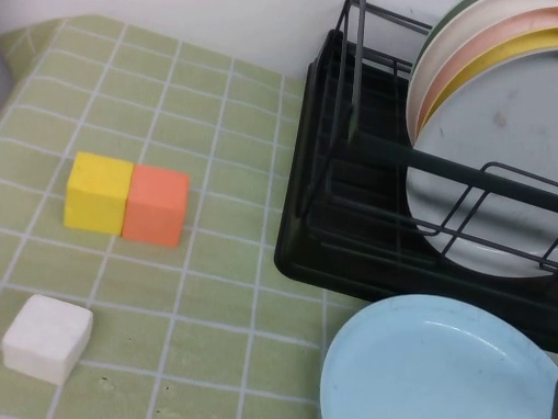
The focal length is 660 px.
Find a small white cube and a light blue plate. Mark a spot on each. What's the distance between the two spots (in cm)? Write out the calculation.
Small white cube: at (47, 337), depth: about 36.4 cm
Light blue plate: at (436, 392), depth: about 45.7 cm
Difference in the image plane: about 23.0 cm
Depth difference = 45.7 - 36.4 = 9.3 cm
Total distance = sqrt(difference in the image plane^2 + depth difference^2) = sqrt(23.0^2 + 9.3^2) = 24.8 cm
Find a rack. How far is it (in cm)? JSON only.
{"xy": [349, 236], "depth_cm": 49.9}
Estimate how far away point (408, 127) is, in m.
0.524
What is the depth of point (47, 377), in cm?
37.2
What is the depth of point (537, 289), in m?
0.533
